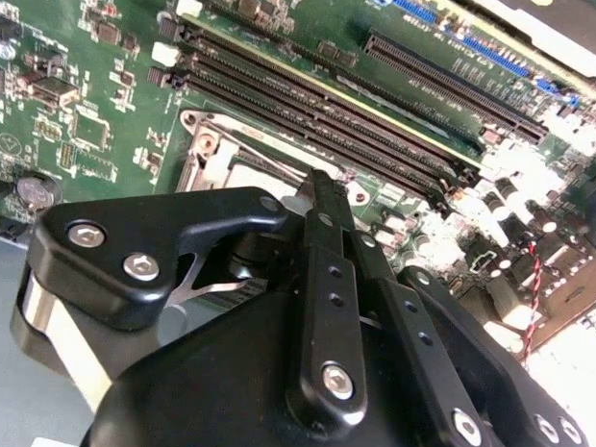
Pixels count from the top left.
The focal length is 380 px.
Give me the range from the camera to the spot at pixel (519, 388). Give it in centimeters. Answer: 8.8cm
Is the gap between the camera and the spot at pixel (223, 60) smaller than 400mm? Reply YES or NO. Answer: YES
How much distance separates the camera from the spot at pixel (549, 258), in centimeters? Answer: 19.6cm
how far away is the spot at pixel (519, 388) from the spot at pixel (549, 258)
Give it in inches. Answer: 5.3in
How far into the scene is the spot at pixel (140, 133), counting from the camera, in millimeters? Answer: 189mm
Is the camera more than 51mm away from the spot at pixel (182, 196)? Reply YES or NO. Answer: YES
